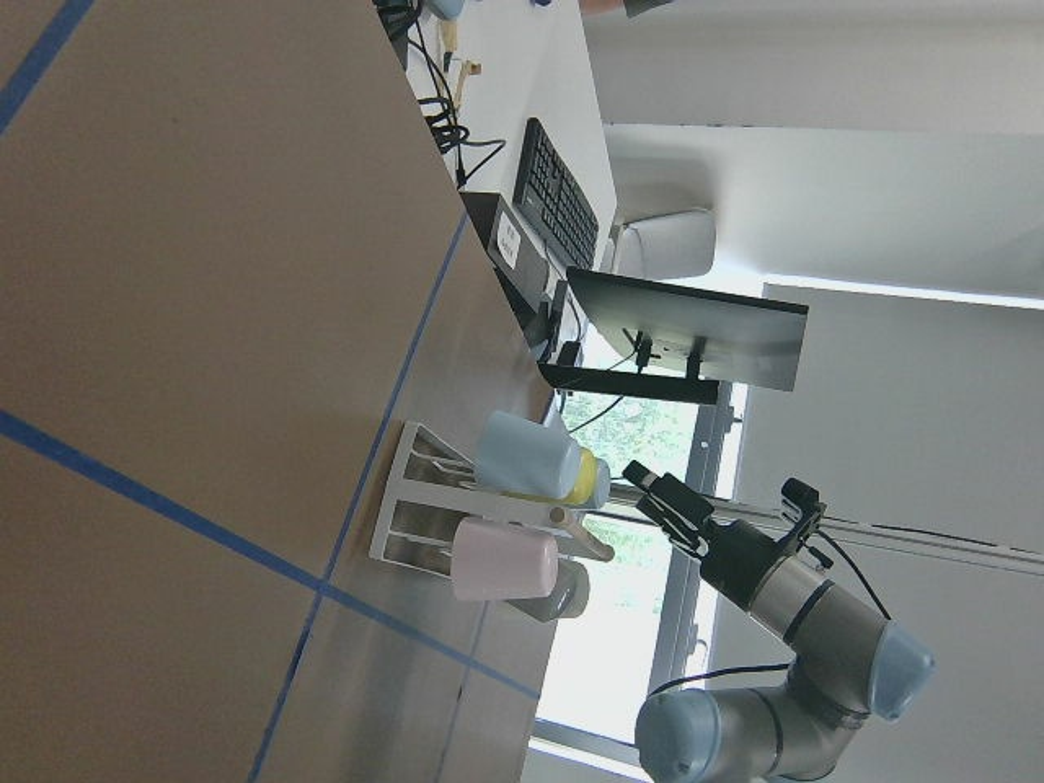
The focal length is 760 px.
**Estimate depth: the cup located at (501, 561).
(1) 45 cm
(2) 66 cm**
2

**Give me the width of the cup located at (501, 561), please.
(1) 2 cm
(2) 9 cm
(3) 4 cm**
2

